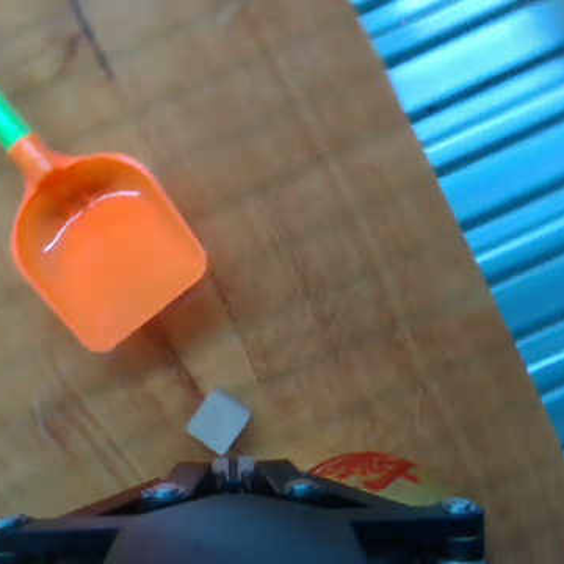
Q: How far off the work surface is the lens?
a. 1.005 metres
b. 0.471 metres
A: b
